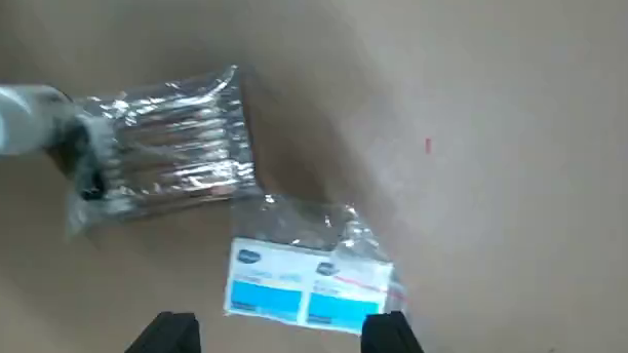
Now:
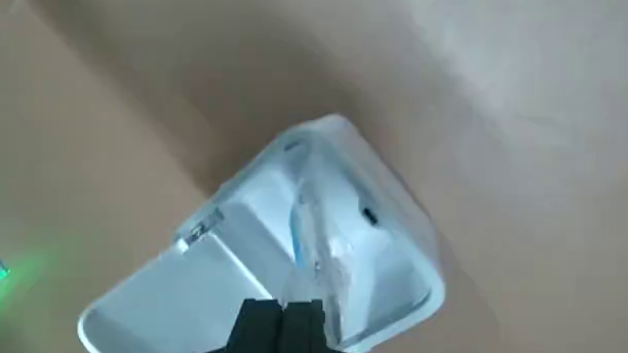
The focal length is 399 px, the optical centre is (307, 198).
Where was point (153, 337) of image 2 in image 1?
out of view
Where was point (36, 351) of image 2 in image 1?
out of view
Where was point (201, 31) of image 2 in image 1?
out of view
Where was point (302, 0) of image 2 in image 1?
[228, 343]
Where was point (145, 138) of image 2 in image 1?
out of view
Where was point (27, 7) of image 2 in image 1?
out of view
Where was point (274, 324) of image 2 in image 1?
on the gripper
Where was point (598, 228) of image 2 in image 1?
out of view
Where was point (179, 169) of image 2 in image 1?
out of view
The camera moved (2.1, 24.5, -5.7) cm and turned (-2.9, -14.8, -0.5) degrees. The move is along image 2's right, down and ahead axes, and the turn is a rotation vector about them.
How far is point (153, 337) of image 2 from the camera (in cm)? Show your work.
Same point in image 1: out of view, so can't triangulate
Estimated depth ≈ 21.8 cm
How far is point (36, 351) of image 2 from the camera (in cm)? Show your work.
Same point in image 1: out of view, so can't triangulate
Estimated depth ≈ 55.5 cm
